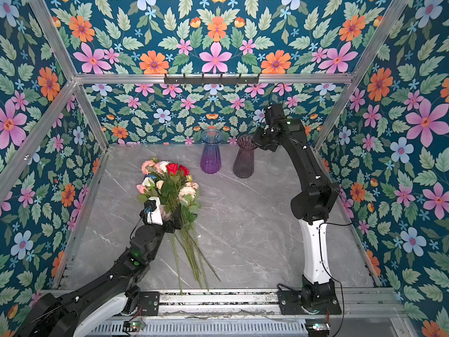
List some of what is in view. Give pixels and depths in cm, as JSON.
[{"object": "artificial flower bunch", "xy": [170, 185], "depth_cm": 96.7}, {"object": "purple blue glass vase", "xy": [210, 151], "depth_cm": 97.0}]
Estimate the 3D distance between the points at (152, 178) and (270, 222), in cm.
55.5
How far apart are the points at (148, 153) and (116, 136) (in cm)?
20.1
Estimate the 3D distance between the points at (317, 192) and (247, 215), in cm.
42.0
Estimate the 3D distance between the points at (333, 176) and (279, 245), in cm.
50.9
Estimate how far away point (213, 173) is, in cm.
108.8
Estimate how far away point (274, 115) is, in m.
0.744
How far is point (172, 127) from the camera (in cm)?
116.6
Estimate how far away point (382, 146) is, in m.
0.828
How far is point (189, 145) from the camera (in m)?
1.233
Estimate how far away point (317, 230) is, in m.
0.636
